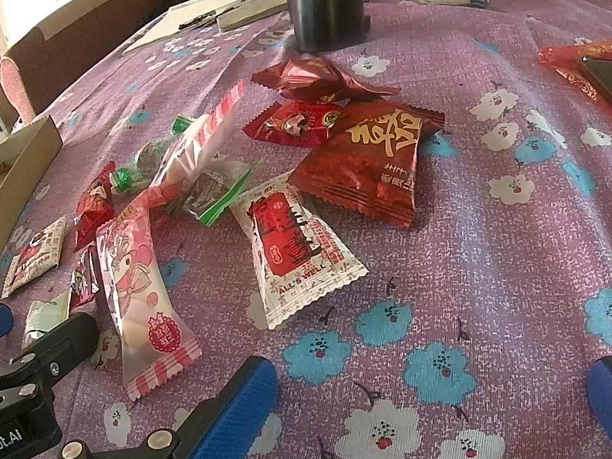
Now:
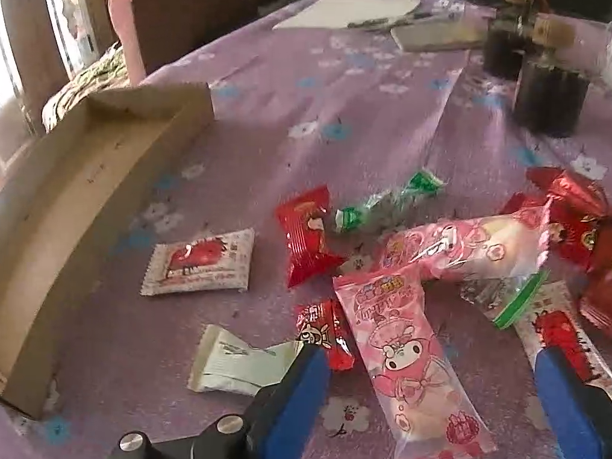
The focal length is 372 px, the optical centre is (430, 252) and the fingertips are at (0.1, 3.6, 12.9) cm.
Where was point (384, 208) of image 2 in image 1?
[146, 159]
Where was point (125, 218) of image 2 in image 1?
out of view
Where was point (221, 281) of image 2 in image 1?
[42, 264]
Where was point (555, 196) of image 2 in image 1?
[285, 88]
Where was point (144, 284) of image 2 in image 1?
[4, 289]
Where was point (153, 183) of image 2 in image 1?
[18, 213]
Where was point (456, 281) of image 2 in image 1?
[180, 195]
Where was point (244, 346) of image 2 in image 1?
[41, 305]
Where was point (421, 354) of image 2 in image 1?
[130, 264]
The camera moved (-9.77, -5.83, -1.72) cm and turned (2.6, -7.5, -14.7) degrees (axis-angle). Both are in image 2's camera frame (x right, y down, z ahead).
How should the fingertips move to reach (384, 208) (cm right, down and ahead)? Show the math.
Same point in image 1: (146, 159)
Lens distortion: too large to triangulate
Estimated depth: about 20.1 cm
Right of the camera = (x - centre x) * depth / focal length = (384 - 430) * 20.1 / 372 = -2.5 cm
Down from the camera = (y - centre y) * depth / focal length = (208 - 252) * 20.1 / 372 = -2.4 cm
Offset = (right, down, depth) - fingertips = (-2.5, -2.4, 20.1) - (0.1, 3.6, 12.9) = (-2.6, -6.0, 7.2) cm
Between the fingers? no
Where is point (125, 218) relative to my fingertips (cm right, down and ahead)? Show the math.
Same point in image 1: out of view, so can't triangulate
Estimated depth: about 19.4 cm
Right of the camera: about -21.3 cm
Down from the camera: about -2.4 cm
Offset = (right, down, depth) - fingertips = (-21.3, -2.4, 19.4) - (0.1, 3.6, 12.9) = (-21.4, -6.0, 6.5) cm
Between the fingers? no
